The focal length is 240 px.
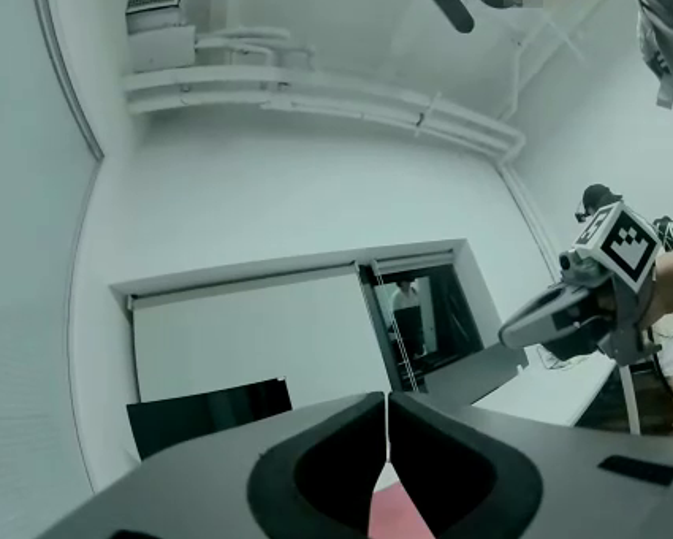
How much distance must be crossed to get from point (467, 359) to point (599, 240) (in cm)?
118.7

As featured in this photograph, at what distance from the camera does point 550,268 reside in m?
1.688

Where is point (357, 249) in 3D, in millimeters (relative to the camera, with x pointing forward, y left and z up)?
(1360, -115, 114)

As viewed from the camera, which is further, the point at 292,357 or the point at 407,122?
the point at 407,122

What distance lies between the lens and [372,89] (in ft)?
4.695

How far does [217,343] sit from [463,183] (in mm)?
2204

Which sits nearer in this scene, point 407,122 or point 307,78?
point 307,78

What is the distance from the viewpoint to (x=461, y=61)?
175.5 centimetres

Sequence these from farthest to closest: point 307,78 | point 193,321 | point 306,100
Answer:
point 306,100 > point 307,78 > point 193,321

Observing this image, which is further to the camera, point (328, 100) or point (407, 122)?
point (407, 122)

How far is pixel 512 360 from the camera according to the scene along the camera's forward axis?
1.136m

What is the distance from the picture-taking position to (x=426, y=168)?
1.854 metres

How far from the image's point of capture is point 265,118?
172.0 centimetres

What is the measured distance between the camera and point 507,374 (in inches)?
43.24

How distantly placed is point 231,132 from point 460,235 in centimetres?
182.0

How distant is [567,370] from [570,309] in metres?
1.234

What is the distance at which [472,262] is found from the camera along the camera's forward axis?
1535mm

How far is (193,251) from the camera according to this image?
1.169 meters

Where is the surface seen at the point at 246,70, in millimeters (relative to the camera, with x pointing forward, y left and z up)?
(1186, 582, 1161)

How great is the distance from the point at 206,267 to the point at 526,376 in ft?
5.999

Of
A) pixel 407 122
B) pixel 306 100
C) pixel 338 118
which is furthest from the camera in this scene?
pixel 338 118

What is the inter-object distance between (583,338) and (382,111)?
1913 mm

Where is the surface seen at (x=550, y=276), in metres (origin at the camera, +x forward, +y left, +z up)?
(1.654, -1.944, -0.056)
